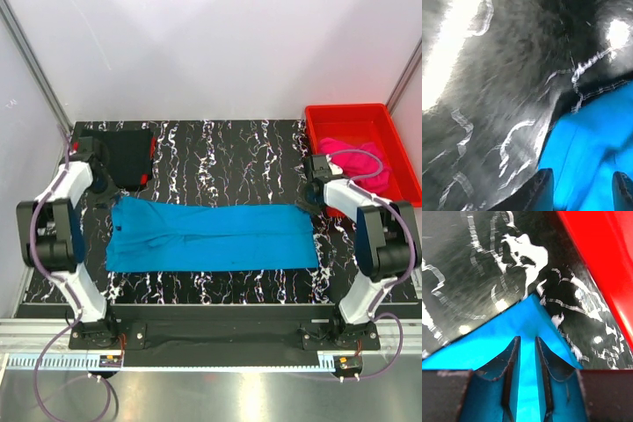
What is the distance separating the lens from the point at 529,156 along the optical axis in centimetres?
18.8

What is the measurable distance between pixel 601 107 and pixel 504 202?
8.1 centimetres

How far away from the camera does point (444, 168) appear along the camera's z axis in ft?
0.644

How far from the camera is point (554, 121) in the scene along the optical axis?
0.177 meters

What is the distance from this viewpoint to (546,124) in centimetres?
17.8

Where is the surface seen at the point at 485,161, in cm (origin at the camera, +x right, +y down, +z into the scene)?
(-2.3, 3.1, 19.2)

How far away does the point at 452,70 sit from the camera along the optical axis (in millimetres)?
170

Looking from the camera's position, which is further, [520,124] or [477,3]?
[520,124]

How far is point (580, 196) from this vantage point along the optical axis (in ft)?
0.614

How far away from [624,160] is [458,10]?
0.349 feet

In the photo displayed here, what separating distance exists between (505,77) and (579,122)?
42 millimetres

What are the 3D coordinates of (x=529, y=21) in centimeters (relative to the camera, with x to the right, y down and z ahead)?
(0.1, -3.7, 15.6)

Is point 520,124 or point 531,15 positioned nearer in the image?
point 531,15

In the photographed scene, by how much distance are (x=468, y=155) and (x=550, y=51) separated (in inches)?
2.96

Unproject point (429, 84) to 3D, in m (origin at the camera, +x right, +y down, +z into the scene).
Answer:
(-0.047, -0.010, 0.174)

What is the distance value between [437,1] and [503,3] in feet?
0.092

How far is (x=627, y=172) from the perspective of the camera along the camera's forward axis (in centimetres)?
17.2

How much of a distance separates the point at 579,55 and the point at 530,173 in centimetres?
7.5

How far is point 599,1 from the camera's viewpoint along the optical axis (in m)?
0.148

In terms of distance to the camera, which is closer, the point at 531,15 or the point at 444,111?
the point at 531,15

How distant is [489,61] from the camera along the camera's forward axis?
166 millimetres
